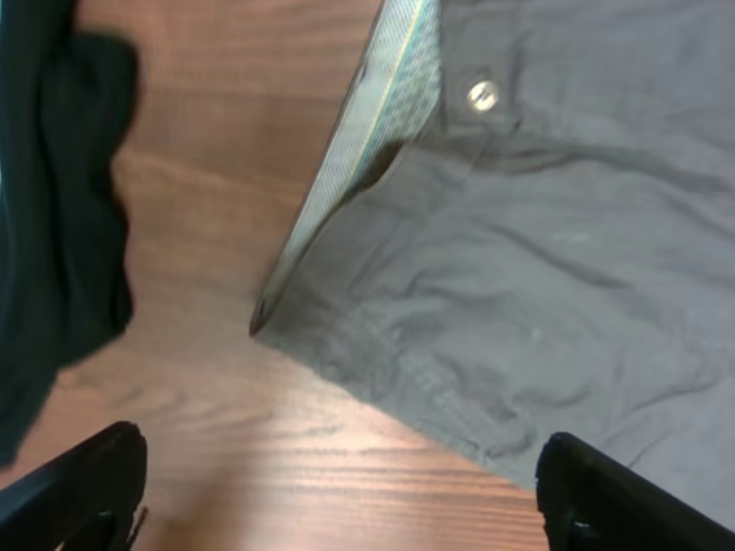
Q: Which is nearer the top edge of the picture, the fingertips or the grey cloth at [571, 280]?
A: The grey cloth at [571, 280]
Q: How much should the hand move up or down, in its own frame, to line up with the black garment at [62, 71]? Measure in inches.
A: Up 2.1in
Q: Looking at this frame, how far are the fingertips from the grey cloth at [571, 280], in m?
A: 0.273m
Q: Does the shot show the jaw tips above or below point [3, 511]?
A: Above
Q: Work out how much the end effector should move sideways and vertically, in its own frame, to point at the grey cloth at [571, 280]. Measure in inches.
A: Right 5.8in / down 2.9in
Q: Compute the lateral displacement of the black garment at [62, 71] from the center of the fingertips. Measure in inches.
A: Left 5.8in
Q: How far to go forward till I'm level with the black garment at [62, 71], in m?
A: 0.210m
